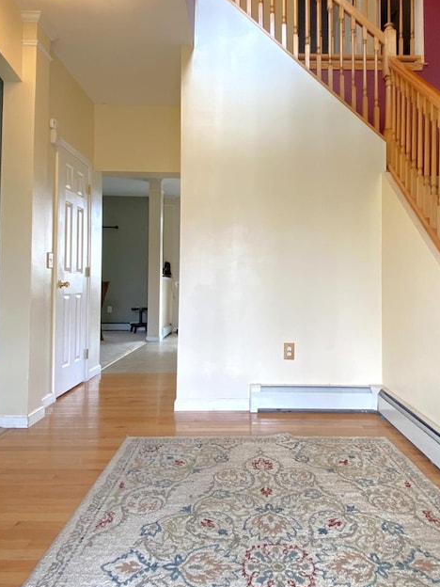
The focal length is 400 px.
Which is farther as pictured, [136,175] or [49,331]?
[136,175]

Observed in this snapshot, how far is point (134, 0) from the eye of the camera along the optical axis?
7.61 ft

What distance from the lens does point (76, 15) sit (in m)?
2.47

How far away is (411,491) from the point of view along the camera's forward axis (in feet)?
5.58

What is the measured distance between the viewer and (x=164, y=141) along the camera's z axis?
377 centimetres

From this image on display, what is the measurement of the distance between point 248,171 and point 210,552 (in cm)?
231

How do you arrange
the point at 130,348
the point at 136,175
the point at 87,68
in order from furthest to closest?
the point at 130,348 → the point at 136,175 → the point at 87,68

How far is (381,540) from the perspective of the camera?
1387 mm

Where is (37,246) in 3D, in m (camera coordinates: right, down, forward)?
(-1.20, -0.32, 2.70)

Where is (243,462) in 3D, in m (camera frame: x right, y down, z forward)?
(0.13, 0.84, 2.02)

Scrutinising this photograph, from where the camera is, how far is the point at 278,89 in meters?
2.84

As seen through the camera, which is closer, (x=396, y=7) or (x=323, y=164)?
(x=323, y=164)

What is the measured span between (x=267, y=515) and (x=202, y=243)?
1.83m

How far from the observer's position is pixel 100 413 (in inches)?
114

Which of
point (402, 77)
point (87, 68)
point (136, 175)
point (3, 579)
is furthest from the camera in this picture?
point (136, 175)

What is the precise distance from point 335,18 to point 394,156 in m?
3.04

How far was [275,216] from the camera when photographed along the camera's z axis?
286 centimetres

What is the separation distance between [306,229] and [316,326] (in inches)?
28.3

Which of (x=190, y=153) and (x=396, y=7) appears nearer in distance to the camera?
(x=190, y=153)

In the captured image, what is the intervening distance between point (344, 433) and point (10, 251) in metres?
2.39

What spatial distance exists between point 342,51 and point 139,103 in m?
1.89

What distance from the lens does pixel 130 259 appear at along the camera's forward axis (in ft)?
28.3

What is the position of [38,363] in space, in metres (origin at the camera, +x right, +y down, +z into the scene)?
(-1.21, 0.46, 2.77)
